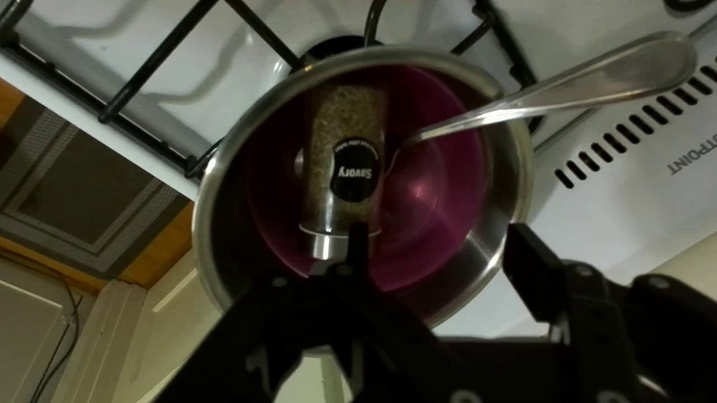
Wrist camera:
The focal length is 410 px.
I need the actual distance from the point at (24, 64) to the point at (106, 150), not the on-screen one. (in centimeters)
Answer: I get 111.5 centimeters.
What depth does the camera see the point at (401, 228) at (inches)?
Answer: Depth: 9.4 inches.
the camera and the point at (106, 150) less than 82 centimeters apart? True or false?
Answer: False
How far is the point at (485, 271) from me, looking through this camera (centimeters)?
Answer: About 23.5 centimeters from the camera.
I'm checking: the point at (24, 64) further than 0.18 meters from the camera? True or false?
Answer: True
